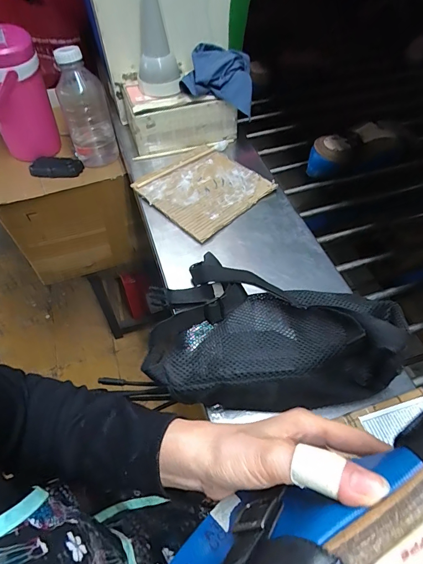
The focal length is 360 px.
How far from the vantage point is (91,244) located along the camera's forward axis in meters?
0.918

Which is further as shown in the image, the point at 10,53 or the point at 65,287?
the point at 65,287

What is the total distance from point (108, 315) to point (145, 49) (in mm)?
839

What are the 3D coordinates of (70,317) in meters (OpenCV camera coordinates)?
(-0.557, 0.139, 1.435)

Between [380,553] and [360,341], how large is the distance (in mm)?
210

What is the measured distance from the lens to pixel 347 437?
0.243 m

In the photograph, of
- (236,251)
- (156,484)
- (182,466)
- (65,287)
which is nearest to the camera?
(182,466)

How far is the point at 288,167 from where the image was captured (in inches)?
28.92

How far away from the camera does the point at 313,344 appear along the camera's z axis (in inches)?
14.34

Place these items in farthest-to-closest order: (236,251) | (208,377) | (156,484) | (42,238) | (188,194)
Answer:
(42,238) → (188,194) → (236,251) → (208,377) → (156,484)

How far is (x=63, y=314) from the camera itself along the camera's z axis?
4.749 ft

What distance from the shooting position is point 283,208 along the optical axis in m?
0.597

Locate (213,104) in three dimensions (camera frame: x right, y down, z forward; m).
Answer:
(0.004, -0.317, 0.648)

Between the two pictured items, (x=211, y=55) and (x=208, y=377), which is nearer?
(x=208, y=377)

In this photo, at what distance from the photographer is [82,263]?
95.7cm

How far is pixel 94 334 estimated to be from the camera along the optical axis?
1.394 m

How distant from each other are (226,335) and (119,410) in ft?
0.453

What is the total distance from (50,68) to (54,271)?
529mm

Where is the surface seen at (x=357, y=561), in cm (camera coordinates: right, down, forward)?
(6.7, 12.7, 16.6)

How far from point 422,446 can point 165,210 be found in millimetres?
478

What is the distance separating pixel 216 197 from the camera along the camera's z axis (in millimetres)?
605

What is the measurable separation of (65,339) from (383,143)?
1258 millimetres
